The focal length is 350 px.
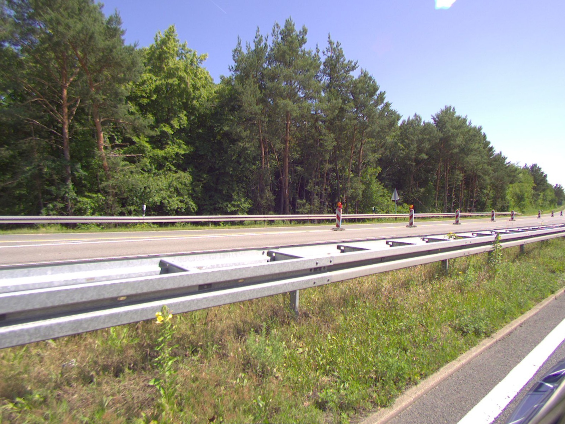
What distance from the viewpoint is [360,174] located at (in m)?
37.4

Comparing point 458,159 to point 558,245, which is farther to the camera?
point 458,159

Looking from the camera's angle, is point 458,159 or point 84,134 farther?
point 458,159

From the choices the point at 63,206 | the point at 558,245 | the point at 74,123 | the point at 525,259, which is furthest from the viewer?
the point at 63,206

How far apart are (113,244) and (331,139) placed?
76.2 feet

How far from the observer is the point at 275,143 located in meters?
31.8

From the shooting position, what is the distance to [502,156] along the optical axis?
6318 cm

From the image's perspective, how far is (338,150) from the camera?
36704 mm

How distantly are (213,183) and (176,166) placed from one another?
330 cm

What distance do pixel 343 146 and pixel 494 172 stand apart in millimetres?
46026

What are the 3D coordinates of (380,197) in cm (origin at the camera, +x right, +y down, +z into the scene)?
(1030, -147, 3748)

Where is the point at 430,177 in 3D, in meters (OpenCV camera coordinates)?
(21.43, -4.79, 51.93)

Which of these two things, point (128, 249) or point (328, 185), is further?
point (328, 185)

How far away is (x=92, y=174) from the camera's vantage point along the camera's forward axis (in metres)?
22.5

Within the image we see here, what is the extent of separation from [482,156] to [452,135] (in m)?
5.21

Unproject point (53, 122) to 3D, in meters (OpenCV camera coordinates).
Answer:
(-17.71, -6.62, 26.24)

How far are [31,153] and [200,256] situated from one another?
20.0 metres

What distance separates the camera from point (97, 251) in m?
8.72

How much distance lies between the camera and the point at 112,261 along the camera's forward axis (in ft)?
23.0

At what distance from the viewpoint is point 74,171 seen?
20.7 meters

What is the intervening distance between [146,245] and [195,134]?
25088mm

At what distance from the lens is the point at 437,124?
50.1 m

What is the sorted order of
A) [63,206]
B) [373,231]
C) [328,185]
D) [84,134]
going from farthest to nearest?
[328,185]
[84,134]
[63,206]
[373,231]
